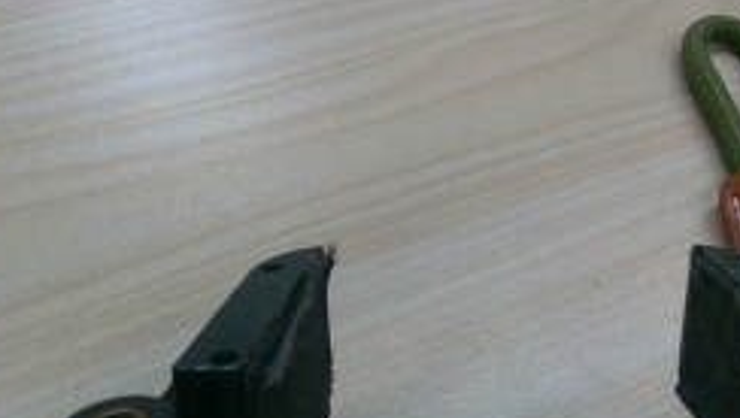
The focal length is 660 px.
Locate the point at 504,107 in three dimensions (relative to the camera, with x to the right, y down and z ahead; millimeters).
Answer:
(36, -27, 173)

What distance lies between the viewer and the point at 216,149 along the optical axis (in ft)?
0.539

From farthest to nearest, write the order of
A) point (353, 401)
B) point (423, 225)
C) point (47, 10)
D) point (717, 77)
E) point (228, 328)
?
point (47, 10)
point (717, 77)
point (423, 225)
point (353, 401)
point (228, 328)

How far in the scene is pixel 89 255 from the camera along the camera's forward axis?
0.478 ft

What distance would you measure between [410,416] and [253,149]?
7.6 cm

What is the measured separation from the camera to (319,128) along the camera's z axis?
16.9 centimetres

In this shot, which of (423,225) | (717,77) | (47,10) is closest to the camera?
(423,225)

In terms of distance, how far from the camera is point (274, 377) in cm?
7.3

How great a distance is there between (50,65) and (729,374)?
0.573ft

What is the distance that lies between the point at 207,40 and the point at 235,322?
0.129 m

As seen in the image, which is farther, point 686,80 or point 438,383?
point 686,80

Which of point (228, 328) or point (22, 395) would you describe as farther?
point (22, 395)

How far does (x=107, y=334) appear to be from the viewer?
0.440 ft

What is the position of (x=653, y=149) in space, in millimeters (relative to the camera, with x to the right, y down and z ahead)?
(74, -16, 164)

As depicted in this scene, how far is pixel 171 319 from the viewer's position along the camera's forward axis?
5.35 inches

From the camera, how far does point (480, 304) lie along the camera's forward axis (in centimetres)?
13.7

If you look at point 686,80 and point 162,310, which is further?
point 686,80

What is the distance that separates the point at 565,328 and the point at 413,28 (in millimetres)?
102

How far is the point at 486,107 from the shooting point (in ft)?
0.569

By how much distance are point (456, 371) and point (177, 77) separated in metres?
0.107

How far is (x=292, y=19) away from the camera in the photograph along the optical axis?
7.71 inches

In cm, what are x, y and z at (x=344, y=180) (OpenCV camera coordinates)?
(-0.6, -0.7, 15.8)

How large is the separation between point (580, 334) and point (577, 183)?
4.2 cm
